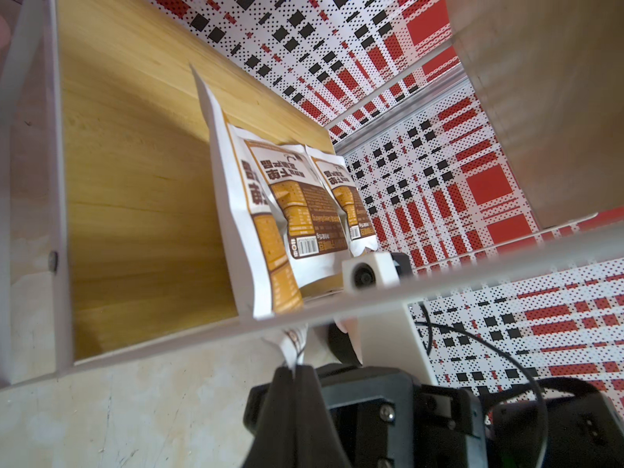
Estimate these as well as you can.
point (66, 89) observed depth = 10.6 centimetres
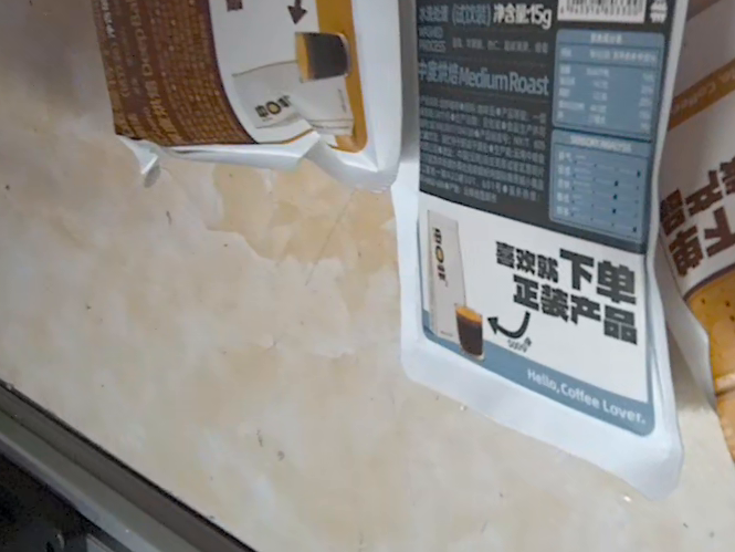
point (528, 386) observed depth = 18.6 centimetres
